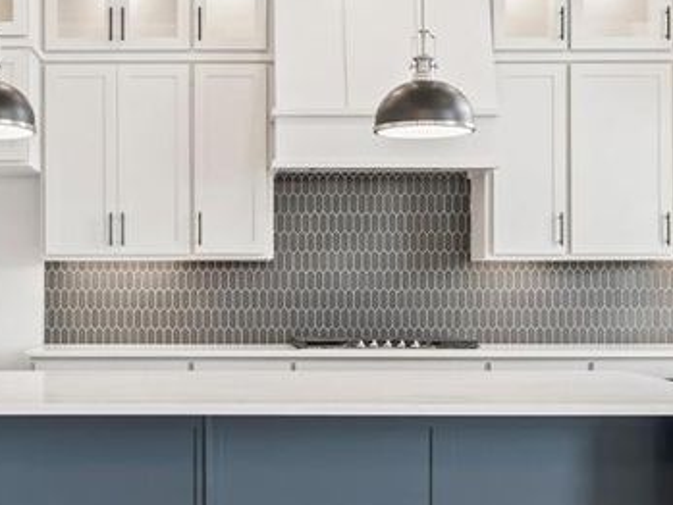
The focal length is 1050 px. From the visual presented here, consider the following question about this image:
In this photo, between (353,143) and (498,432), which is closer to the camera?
(498,432)

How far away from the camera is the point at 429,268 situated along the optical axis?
5701mm

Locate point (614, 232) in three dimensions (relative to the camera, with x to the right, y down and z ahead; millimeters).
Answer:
(1383, -101, 5502)

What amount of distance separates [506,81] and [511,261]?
95cm

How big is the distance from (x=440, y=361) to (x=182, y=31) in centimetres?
207

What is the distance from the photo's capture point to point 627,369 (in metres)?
5.42

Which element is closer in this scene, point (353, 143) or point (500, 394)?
point (500, 394)

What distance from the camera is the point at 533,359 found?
517 centimetres

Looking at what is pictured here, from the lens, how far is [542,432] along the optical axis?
308cm

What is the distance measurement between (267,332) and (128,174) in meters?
1.14

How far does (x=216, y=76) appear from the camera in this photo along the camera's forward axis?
206 inches

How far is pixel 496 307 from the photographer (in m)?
5.75

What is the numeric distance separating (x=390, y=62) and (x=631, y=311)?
191cm

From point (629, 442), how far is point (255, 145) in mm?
2707

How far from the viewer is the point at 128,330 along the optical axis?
5.50 meters

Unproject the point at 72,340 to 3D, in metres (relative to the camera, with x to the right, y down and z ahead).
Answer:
(-1.41, 0.47, 5.46)

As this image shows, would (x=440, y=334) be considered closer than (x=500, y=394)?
No

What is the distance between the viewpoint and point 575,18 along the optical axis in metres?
5.46

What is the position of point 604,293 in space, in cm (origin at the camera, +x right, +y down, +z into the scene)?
(141, 22, 582)

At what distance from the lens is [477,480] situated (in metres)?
3.06

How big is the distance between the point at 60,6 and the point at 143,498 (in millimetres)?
3137
